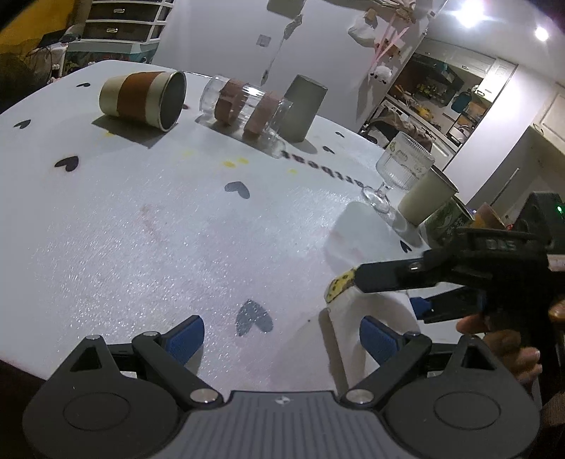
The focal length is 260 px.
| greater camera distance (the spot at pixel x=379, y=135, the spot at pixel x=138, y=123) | the spot at pixel x=379, y=135 |
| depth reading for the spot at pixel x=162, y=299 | 15.9 cm |
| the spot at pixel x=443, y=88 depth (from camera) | 224.3 cm |
